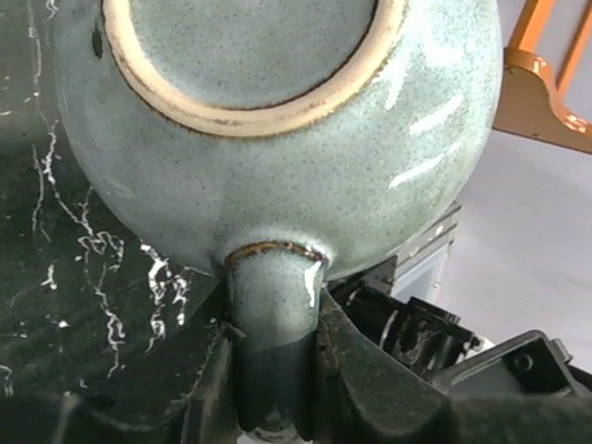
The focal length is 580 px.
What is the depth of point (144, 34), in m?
0.10
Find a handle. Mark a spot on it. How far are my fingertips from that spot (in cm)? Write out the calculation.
Where the fingertips would meet: pixel (273, 291), depth ≈ 14.9 cm
Handle: pixel (274, 270), depth ≈ 10.5 cm
Ahead = object depth - fingertip depth = 10.5 - 14.9 = -4.4 cm
Right of the fingertips ≈ 0.1 cm
Down from the fingertips ≈ -0.9 cm
Total distance = √(ahead² + right² + down²) = √((-4.4)² + 0.1² + (-0.9)²) = 4.5 cm
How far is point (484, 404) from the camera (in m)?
0.03
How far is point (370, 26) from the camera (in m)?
0.10
